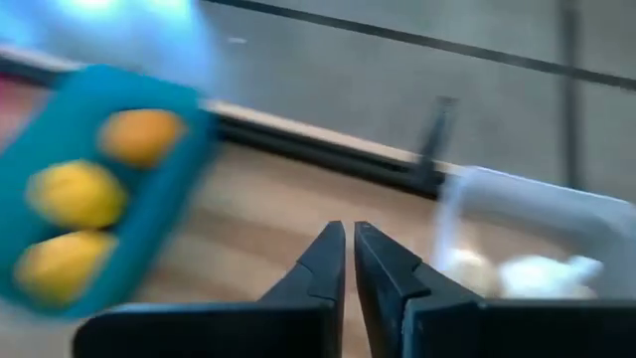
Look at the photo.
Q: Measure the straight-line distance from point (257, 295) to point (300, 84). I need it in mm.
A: 1271 mm
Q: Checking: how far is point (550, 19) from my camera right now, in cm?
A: 158.8 cm
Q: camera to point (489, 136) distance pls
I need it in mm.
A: 1275 mm
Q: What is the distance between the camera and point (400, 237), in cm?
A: 27.2 cm
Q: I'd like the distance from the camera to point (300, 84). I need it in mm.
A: 1413 mm
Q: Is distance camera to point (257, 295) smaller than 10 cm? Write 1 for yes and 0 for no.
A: 0
